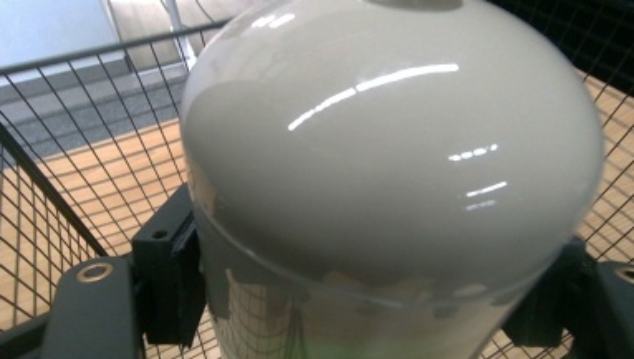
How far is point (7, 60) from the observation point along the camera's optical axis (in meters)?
1.314

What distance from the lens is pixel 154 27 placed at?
5.870 feet

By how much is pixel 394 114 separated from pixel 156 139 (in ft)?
1.177

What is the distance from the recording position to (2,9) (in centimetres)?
121.9

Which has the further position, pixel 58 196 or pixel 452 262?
pixel 58 196

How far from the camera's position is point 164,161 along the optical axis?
0.339 metres

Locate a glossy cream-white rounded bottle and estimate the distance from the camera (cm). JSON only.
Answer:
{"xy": [388, 167], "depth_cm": 4.6}

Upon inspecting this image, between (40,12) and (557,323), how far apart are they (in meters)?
1.735

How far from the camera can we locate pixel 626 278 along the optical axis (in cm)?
6.7

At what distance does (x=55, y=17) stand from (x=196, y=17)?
667mm

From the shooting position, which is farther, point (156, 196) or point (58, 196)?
point (156, 196)

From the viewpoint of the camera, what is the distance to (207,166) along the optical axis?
5.2 cm

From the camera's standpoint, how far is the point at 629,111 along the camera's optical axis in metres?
0.402

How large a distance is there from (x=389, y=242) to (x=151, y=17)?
7.073 ft

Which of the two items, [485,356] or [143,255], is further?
[485,356]

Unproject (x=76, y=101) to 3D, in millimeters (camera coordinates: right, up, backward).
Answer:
(-956, 310, -1393)

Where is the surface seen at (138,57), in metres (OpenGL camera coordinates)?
(-0.797, 0.546, -1.567)

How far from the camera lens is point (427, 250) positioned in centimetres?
4.7
